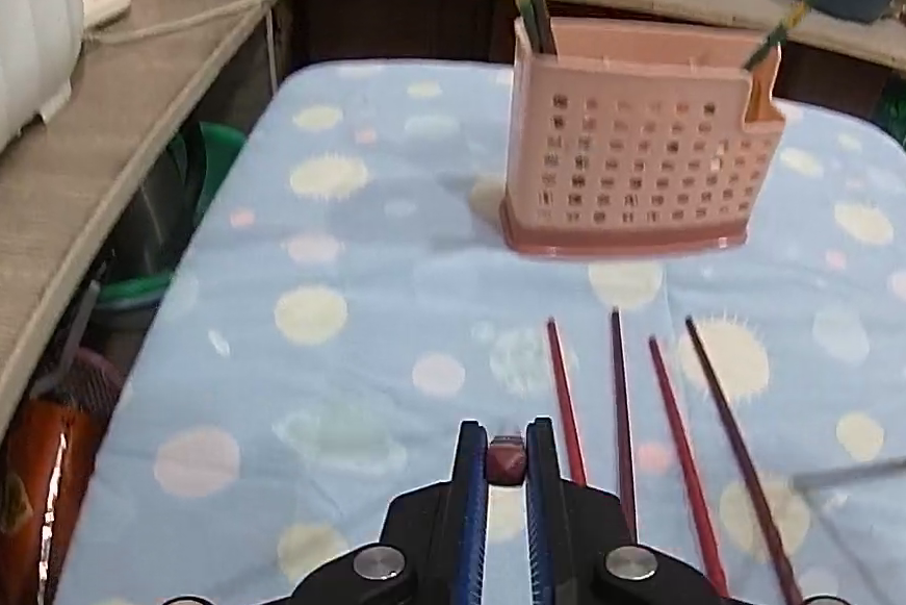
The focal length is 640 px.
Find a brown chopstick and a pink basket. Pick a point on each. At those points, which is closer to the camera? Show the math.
Brown chopstick: pixel (731, 425), depth ~ 34.5 cm
Pink basket: pixel (633, 143), depth ~ 38.0 cm
Depths: 34.5 < 38.0
Closer to the camera: brown chopstick
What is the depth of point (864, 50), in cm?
80.2
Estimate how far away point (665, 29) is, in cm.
39.3
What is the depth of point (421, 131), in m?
0.539
